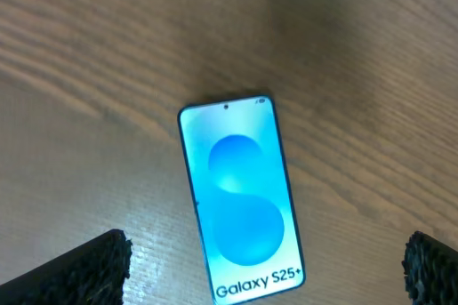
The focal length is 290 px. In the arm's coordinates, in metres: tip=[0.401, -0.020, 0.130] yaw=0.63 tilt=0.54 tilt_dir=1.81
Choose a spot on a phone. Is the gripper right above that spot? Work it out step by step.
Phone: at (233, 149)
Spot straight below the gripper: (230, 194)
Gap right in the picture: about 0.002 m
Gap up in the picture: about 0.035 m
Picture right, in the arm's axes = (cos(yaw), sin(yaw)) = (cos(0.63), sin(0.63)) = (0.808, 0.589)
Picture up, in the arm's axes = (-sin(yaw), cos(yaw)) = (-0.589, 0.808)
Move = gap right * picture right + gap up * picture up = 0.002 * (0.808, 0.589) + 0.035 * (-0.589, 0.808) = (-0.019, 0.029) m
Target = tip + move = (0.401, -0.020) + (-0.019, 0.029) = (0.382, 0.009) m
Distance to move = sqrt((-0.019)^2 + 0.029^2) = 0.035 m
Lined up (within 0.02 m)? 0.035 >= 0.02, so no
